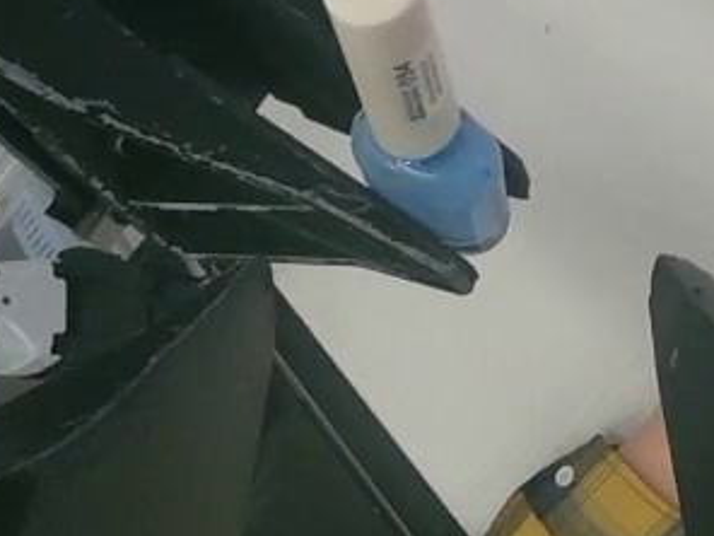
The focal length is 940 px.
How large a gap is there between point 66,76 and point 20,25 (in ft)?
0.04

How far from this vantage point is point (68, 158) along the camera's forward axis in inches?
7.92

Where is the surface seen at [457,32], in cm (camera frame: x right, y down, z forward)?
(7.3, -17.1, 67.0)

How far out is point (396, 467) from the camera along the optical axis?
0.63m

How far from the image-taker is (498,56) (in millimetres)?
648

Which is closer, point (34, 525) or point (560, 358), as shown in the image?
point (34, 525)

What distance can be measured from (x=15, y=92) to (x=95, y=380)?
0.10 metres

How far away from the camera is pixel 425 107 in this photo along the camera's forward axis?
6.28 inches

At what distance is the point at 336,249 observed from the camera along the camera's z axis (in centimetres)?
21.2

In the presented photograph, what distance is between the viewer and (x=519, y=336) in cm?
60.0

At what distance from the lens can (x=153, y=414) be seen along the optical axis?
0.10 m

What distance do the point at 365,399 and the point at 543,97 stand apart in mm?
238

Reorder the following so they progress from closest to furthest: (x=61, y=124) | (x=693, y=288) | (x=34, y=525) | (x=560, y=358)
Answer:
(x=34, y=525)
(x=693, y=288)
(x=61, y=124)
(x=560, y=358)

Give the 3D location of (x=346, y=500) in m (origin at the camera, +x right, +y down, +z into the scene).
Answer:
(-0.005, 0.151, 0.644)

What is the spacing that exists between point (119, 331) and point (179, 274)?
9.2 cm

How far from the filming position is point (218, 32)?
0.722ft

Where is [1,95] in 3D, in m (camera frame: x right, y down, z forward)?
(-0.066, -0.033, 0.182)

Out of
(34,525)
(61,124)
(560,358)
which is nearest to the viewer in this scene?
(34,525)

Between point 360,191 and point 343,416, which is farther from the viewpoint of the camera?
point 343,416

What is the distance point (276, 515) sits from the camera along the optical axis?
0.67 metres

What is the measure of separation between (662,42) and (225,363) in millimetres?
527

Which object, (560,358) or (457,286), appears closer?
(457,286)

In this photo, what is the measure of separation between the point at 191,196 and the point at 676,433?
0.398ft
